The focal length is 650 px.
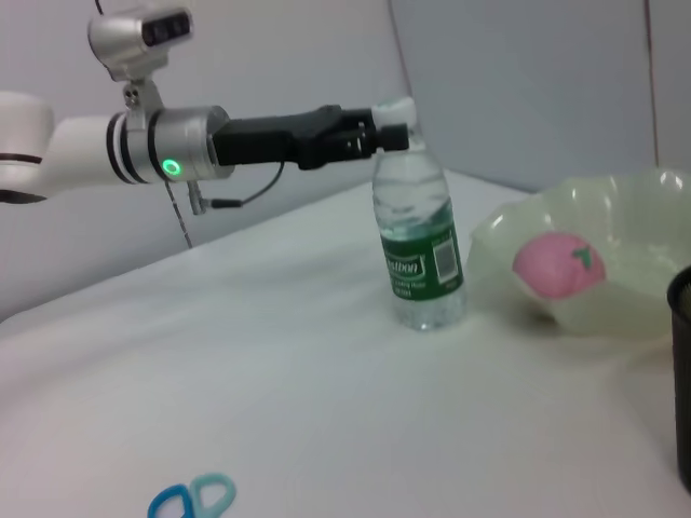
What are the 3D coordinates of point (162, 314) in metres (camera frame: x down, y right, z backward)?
(0.058, -0.202, -0.697)

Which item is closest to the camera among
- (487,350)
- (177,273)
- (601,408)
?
(601,408)

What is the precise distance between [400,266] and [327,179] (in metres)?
0.454

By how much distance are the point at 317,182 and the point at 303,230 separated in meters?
0.137

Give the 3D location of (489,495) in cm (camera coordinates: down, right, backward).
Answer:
(13.1, 7.6, -36.6)

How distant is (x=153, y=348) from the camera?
62.9 centimetres

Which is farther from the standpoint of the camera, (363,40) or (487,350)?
(363,40)

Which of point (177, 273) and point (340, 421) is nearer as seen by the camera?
point (340, 421)

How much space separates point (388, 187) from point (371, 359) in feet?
0.451

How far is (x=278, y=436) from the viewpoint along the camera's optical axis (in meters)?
0.459

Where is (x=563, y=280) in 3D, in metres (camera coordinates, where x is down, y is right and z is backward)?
(0.014, 0.152, -0.476)

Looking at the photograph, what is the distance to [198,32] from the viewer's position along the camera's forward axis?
2.674 feet

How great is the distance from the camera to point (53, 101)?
787mm

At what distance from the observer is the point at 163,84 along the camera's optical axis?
82.5 centimetres

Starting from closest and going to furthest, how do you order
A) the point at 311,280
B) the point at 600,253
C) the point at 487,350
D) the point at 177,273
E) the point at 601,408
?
the point at 601,408, the point at 487,350, the point at 600,253, the point at 311,280, the point at 177,273

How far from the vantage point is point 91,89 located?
31.44 inches

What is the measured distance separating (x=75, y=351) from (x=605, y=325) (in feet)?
1.648

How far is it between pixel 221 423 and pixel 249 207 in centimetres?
48.3

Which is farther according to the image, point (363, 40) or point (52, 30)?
point (363, 40)

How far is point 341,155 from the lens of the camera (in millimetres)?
484

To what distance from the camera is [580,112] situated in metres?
0.641

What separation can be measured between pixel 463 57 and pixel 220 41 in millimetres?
304

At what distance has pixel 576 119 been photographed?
65.1 centimetres
